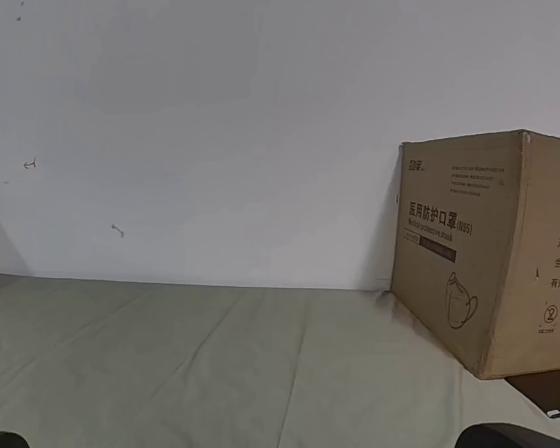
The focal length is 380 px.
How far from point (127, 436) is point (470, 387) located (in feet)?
2.03

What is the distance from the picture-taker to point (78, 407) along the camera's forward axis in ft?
1.63

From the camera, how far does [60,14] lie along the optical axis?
1.04 meters

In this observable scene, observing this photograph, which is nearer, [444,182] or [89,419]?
[89,419]

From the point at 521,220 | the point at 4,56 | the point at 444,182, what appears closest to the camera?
the point at 521,220

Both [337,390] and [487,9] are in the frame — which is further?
[487,9]

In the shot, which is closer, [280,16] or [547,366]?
[547,366]

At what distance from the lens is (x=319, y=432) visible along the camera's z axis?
0.51 meters

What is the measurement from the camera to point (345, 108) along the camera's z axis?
116.8 centimetres

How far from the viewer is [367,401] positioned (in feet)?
1.96

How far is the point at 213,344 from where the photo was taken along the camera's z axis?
774 millimetres

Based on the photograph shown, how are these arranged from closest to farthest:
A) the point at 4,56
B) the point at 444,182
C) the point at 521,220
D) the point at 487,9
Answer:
the point at 521,220
the point at 444,182
the point at 4,56
the point at 487,9

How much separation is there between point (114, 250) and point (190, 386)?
726 millimetres

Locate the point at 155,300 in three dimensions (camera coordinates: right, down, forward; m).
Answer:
(-0.351, 0.216, 1.011)

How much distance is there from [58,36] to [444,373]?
1494mm

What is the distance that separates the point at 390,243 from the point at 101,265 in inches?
38.69

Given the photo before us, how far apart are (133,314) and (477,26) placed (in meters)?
1.46

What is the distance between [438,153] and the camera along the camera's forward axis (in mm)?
952

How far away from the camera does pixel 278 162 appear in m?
1.18

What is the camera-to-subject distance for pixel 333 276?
4.104 feet

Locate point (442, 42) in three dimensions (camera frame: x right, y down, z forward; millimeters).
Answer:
(566, -627, 1142)

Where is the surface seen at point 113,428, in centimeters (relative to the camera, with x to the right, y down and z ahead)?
(-24.0, 29.9, 46.3)

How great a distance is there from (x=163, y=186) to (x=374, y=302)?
0.75 metres
